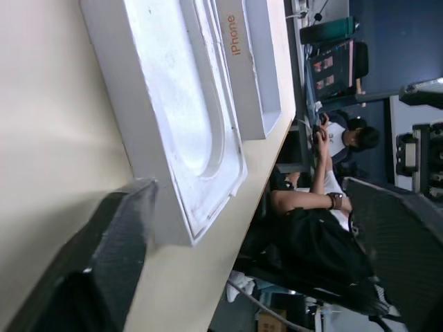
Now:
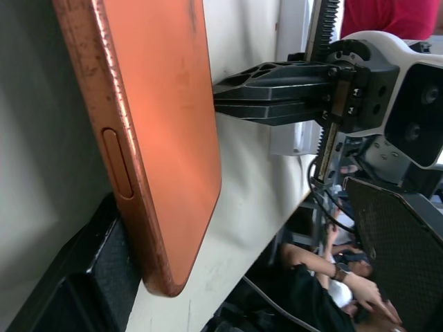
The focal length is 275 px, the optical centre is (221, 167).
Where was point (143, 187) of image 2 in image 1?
moved
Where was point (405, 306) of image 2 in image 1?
on the gripper
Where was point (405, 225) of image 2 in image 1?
on the gripper
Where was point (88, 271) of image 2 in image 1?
on the gripper
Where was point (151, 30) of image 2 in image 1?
out of view
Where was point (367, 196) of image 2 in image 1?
on the gripper
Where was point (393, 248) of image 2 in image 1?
on the gripper
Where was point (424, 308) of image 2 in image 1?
on the gripper
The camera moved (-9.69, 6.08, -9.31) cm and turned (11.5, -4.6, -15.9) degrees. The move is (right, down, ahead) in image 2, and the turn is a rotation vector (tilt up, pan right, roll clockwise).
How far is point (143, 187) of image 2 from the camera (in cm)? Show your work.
Same point in image 1: it moved, so can't triangulate
Depth by eye ≈ 5.9 cm
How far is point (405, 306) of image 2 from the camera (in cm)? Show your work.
Same point in image 1: it moves with the camera, so can't triangulate
Depth by eye ≈ 6.7 cm
